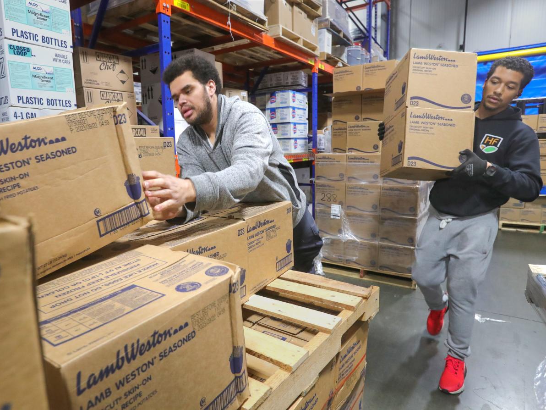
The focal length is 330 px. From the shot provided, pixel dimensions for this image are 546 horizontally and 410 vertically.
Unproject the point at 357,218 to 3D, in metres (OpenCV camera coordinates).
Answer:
(0.97, 0.16, 3.81)

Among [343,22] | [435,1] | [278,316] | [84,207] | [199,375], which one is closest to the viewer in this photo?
[199,375]

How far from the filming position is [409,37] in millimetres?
8902

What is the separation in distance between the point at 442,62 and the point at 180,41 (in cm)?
254

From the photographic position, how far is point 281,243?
1.54 m

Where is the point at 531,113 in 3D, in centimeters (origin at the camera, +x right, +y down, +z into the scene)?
(520, -183, 666)

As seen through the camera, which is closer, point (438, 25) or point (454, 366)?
point (454, 366)

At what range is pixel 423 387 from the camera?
81.8 inches

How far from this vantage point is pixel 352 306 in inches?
53.2

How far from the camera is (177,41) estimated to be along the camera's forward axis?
3.29 m

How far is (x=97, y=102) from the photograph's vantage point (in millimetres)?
2346

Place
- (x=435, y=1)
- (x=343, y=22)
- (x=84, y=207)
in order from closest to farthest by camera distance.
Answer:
(x=84, y=207)
(x=343, y=22)
(x=435, y=1)

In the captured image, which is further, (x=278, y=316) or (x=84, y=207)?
(x=278, y=316)

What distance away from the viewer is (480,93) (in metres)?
7.55

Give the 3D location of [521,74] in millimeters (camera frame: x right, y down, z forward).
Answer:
(1375, -725, 1834)

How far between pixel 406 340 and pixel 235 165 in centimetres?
210

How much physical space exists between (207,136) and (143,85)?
1563 millimetres

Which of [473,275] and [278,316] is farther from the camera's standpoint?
[473,275]

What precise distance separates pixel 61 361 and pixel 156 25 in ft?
9.75

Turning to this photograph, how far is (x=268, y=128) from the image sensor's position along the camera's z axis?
5.23ft

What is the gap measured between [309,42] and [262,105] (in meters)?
1.09

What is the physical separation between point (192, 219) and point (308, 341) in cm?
66

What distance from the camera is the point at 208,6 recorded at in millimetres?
2432
